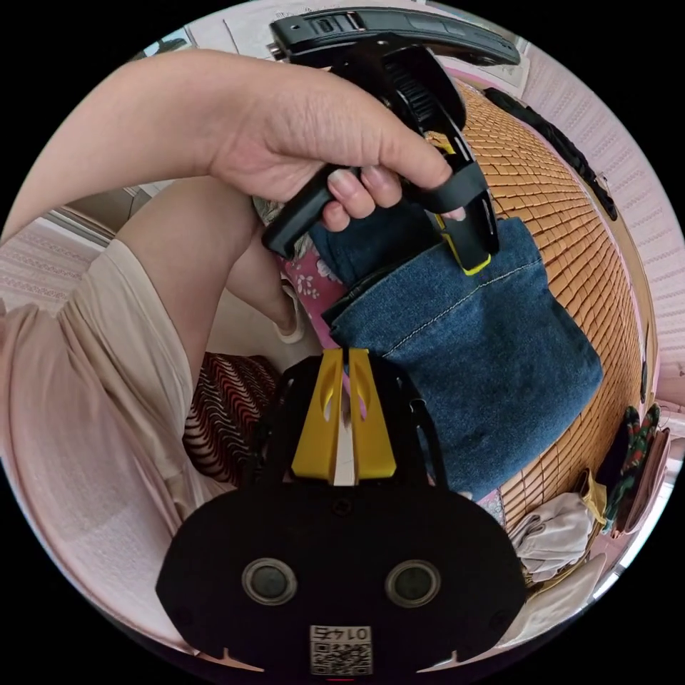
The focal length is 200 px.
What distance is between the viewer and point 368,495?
0.151ft

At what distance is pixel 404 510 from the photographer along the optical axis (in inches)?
1.65

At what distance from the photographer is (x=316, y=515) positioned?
0.136ft

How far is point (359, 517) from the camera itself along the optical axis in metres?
0.04

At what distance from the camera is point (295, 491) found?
0.154 ft

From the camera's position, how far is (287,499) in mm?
45

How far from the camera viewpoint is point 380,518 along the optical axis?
0.04 meters
